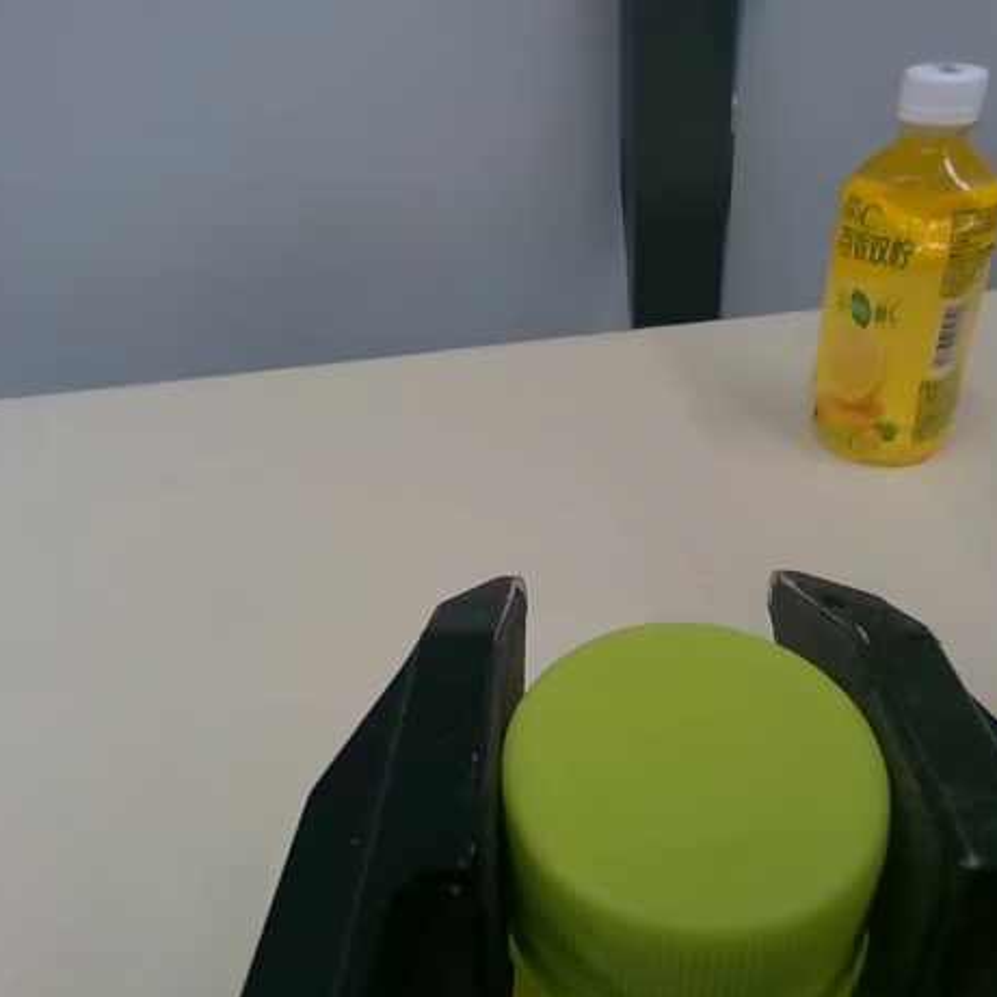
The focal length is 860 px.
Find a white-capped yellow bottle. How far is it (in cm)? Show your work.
Pixel: (924, 204)
Opposite edges: (865, 461), (953, 64)
Apparent span = √((953 - 865)² + (461 - 64)²) = 407 px
Actual span ≈ 15.6 cm
Distance = focal length · actual span / apparent span = 860 · 15.6 / 407 = 33.0 cm
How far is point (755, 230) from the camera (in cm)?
63.6
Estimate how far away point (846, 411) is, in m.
0.370
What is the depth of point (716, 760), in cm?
6.8
